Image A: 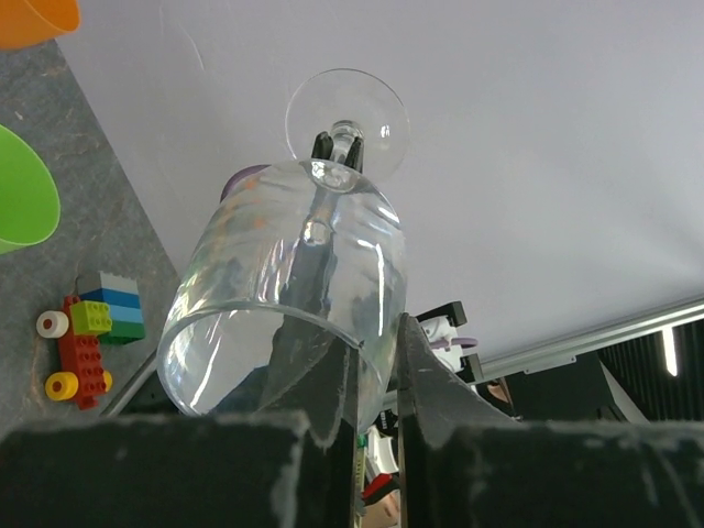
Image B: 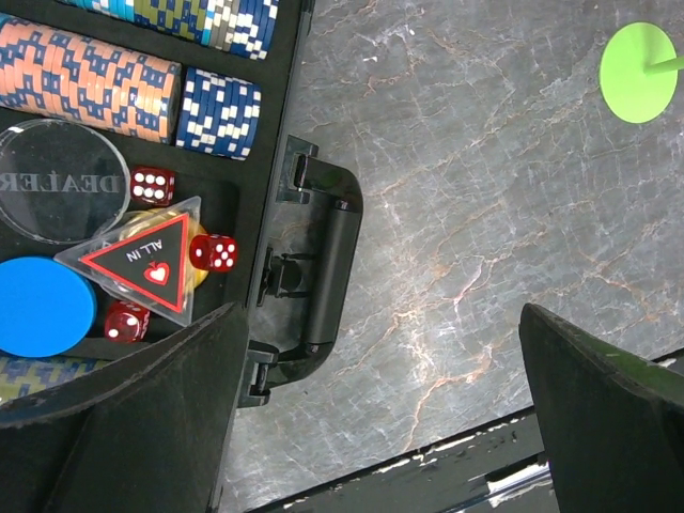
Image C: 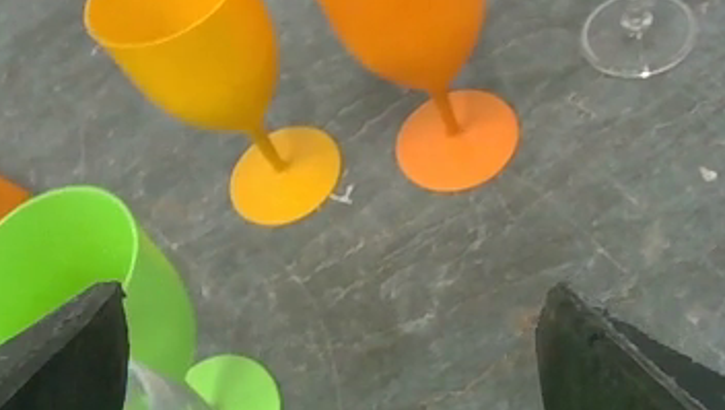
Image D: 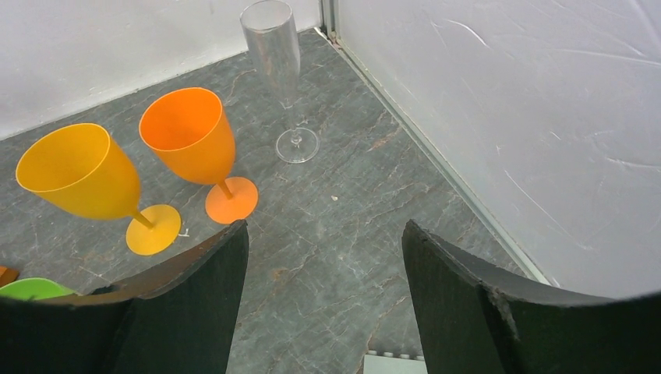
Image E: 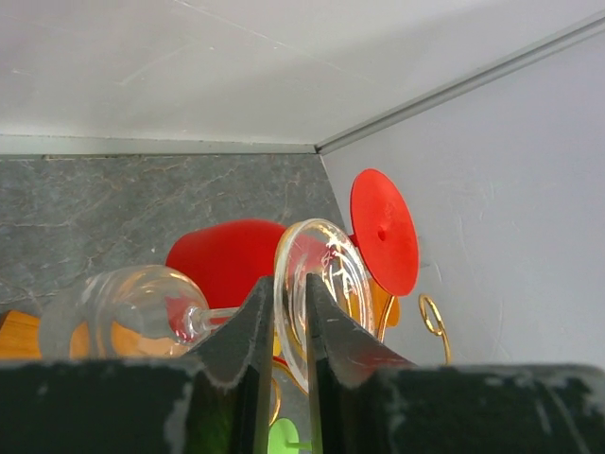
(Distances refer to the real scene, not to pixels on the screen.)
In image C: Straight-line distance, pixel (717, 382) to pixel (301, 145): 47.9 centimetres.
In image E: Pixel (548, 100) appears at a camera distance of 77.1 centimetres.
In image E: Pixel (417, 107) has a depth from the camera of 87.8 centimetres.
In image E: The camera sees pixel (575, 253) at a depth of 78.5 centimetres.
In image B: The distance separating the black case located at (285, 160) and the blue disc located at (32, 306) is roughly 14.0 centimetres.
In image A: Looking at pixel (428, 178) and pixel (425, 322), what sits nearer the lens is pixel (425, 322).
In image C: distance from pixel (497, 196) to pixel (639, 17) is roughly 14.3 centimetres
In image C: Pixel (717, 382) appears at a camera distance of 10.1 centimetres.
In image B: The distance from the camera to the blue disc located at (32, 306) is 23.5 centimetres.
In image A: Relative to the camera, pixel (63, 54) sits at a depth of 73.7 centimetres.
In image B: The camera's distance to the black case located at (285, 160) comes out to 25.1 centimetres.
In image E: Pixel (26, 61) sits 32.0 centimetres from the camera.
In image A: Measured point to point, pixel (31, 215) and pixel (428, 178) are 55.4 centimetres apart.
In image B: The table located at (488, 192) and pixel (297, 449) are 23.2 centimetres apart.
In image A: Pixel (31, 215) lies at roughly 34.3 centimetres from the camera.
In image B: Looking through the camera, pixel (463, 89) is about 31.4 centimetres away.
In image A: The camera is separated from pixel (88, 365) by 51.5 centimetres.
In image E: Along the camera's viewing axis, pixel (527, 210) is 81.5 centimetres out.
